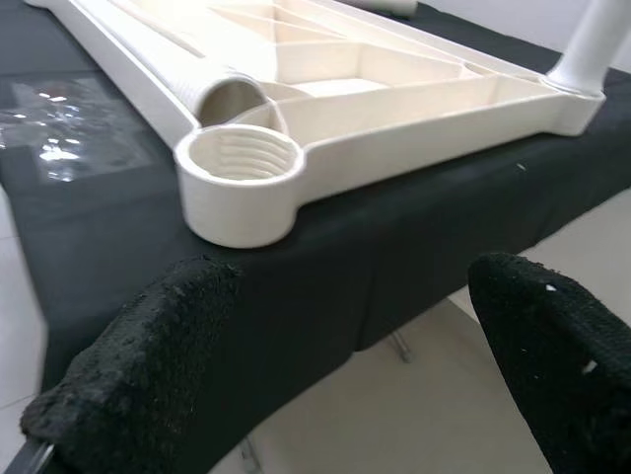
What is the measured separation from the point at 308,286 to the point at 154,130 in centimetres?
14.9

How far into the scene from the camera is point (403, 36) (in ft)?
1.494

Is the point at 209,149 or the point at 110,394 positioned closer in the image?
the point at 110,394

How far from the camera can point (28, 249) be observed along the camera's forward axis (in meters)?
0.173

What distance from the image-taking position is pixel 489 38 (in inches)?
30.23

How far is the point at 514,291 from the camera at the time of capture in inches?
3.23

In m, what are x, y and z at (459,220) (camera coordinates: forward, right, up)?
(0.274, 0.099, 0.011)

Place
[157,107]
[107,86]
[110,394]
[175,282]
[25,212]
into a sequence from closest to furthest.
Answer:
1. [110,394]
2. [175,282]
3. [25,212]
4. [157,107]
5. [107,86]

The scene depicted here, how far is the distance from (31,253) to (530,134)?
376mm

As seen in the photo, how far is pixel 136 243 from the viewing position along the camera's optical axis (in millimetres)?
180

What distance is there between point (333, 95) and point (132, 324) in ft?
0.696

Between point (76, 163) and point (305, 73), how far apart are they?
0.226m

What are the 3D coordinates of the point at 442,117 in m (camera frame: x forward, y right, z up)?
(0.253, 0.081, 0.076)

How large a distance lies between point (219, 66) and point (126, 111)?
0.096m

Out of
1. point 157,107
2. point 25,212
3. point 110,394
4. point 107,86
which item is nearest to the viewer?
point 110,394

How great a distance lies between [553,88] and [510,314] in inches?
14.03

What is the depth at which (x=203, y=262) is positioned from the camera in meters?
0.092

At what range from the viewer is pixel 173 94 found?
0.232 meters

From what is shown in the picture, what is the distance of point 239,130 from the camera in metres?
0.194

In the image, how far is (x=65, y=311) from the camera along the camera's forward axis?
6.03 inches

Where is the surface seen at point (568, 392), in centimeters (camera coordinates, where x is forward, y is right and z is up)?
(6.4, 4.1, -2.5)

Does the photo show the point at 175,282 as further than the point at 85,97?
No

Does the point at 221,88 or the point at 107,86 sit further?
the point at 107,86
